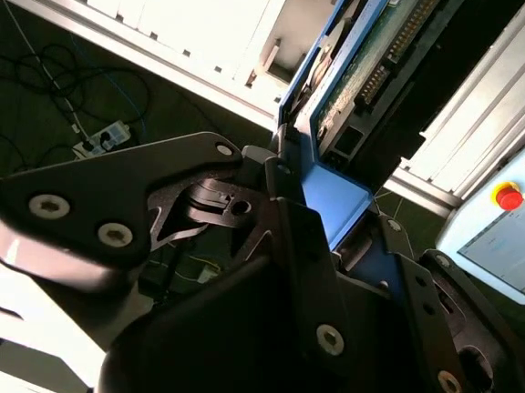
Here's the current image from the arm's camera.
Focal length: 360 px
the red button, width
(in millimetres) Answer in JSON.
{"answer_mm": 27}
How far back from the lens is the red button? (in millimetres) Answer in JSON.
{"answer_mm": 455}
